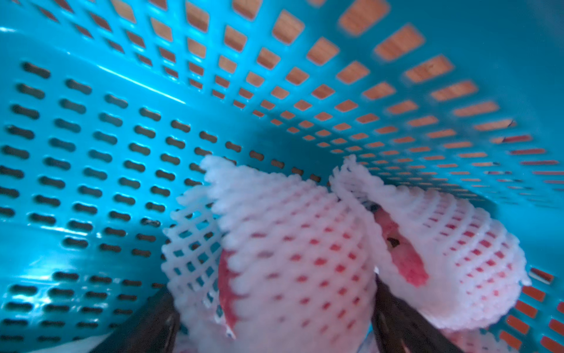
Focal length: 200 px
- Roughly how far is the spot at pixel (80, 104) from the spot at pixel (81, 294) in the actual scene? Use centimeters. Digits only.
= 9.5
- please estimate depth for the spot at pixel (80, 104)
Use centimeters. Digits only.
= 9.4
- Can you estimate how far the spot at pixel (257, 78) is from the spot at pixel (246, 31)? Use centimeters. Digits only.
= 2.3
